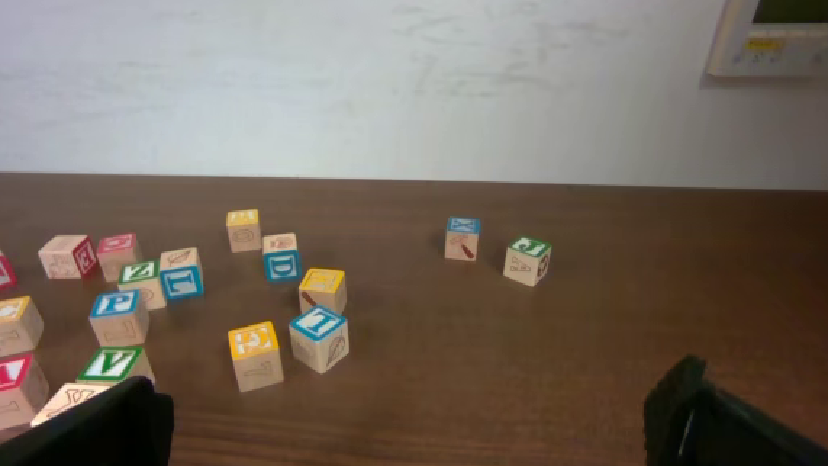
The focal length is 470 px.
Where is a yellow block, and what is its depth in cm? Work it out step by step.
Location: (251, 338)
Opposite edges: (229, 346), (274, 335)
Span in the image = √((274 - 229)² + (346 - 335)²) = 46 px
Actual span ≈ 3.0 cm
Distance from the camera = focal length · actual span / span in the image = 470 · 3.0 / 46 = 30.7 cm
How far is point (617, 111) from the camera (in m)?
0.59
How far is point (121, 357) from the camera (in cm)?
30.6
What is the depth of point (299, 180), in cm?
64.3
